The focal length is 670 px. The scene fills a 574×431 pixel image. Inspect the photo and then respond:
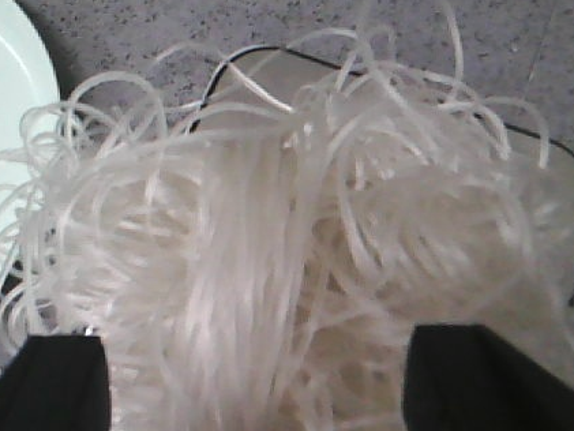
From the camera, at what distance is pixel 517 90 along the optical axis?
0.926ft

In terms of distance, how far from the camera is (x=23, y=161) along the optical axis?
23.7 centimetres

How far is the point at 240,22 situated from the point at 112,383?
18.4 cm

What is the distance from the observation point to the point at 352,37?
28.7 cm

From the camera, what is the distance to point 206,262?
147 mm

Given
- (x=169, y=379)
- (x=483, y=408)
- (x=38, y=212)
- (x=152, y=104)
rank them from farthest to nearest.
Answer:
(x=152, y=104), (x=38, y=212), (x=169, y=379), (x=483, y=408)

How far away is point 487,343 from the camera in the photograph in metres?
0.104

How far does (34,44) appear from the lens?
259 millimetres

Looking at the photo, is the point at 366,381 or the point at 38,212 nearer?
the point at 366,381

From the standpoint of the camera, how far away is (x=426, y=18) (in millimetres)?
293

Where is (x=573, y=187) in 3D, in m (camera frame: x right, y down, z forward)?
(0.095, -0.009, 0.231)

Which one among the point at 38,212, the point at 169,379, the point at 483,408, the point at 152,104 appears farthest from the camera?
the point at 152,104

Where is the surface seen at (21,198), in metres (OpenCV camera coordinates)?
(-0.097, -0.006, 0.239)

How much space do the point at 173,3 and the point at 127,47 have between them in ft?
0.096

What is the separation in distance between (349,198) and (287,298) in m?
0.029

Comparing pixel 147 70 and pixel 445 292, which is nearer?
pixel 445 292

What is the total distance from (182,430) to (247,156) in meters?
0.064

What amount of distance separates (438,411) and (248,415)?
0.061 m

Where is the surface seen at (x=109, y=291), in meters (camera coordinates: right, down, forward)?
(-0.042, 0.018, 0.156)

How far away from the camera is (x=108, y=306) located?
0.156 meters

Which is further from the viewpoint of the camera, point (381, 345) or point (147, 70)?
point (147, 70)

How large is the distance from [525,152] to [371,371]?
115mm

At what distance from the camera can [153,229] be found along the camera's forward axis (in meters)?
0.159
